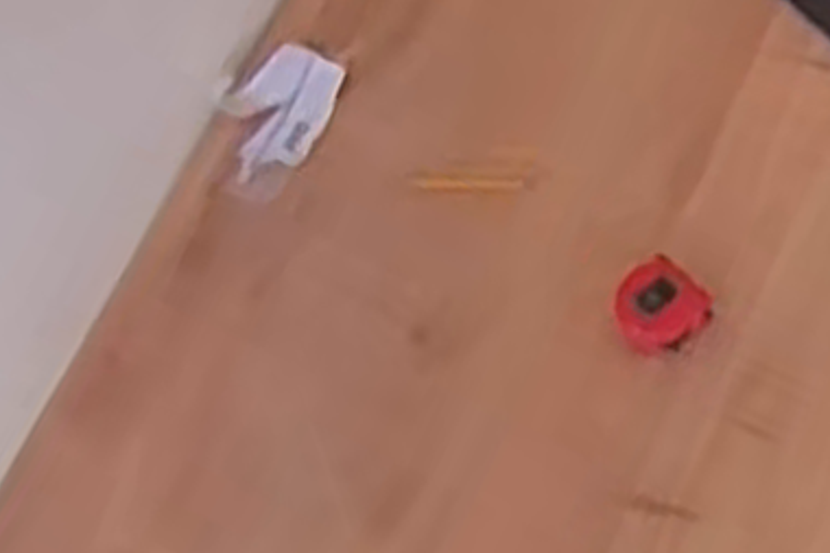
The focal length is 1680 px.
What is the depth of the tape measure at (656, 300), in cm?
122.9
